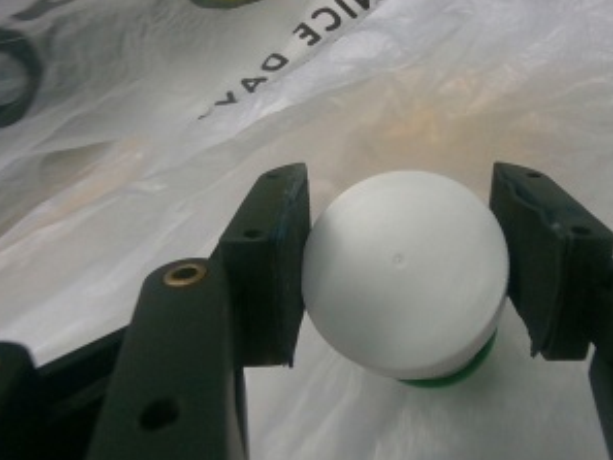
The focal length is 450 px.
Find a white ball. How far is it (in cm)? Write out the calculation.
Position in the image: (407, 285)
Endpoints: (308, 241), (502, 306)
Size in pixels = √((502 - 308)² + (306 - 241)²) = 205 px
Real size ≈ 4.3 cm
Depth = focal length · real size / size in pixels = 450 · 4.3 / 205 = 9.4 cm
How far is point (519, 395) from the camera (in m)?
0.13
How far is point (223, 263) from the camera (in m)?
0.08
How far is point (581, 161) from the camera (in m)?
0.18
